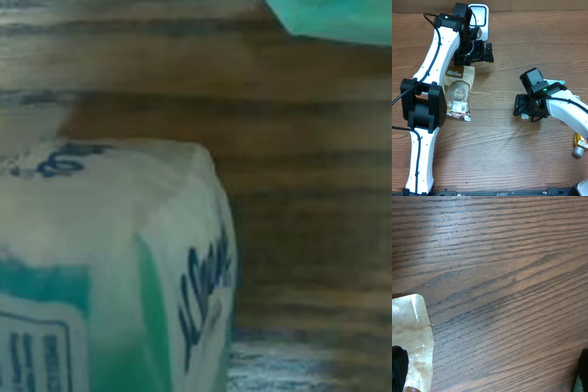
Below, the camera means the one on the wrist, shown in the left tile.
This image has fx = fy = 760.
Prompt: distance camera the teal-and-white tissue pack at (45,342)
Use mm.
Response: 61 millimetres

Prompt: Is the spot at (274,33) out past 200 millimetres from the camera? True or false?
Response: false

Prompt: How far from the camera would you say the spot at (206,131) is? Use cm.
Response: 10.6 centimetres

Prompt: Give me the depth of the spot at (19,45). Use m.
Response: 0.103 metres

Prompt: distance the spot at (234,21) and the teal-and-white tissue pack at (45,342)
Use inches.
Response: 2.2 inches

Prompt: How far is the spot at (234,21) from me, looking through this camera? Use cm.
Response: 10.2 centimetres

